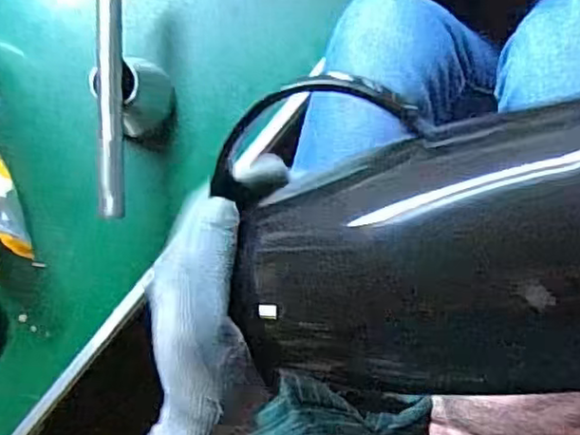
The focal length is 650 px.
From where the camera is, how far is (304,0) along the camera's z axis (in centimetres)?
55.4

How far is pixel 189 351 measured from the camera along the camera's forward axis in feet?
0.972

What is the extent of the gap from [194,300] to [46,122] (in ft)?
1.133

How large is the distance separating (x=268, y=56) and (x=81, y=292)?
10.37 inches

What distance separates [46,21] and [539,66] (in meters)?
0.405

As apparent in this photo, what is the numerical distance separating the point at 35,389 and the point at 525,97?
1.547ft

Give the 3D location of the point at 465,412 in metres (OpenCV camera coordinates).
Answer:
(0.128, 0.144, 0.457)

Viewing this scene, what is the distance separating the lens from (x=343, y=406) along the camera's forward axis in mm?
434

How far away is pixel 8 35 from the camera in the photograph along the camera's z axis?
0.575 meters

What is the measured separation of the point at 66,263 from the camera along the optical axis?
575 mm

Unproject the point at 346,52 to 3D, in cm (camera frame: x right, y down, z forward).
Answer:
(4.0, -11.4, 47.0)

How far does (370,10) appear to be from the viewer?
474 mm

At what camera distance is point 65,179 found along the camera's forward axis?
572mm

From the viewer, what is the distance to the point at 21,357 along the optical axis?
0.564 metres

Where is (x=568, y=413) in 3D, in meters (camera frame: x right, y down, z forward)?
(0.180, 0.128, 0.405)

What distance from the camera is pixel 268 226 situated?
0.351m
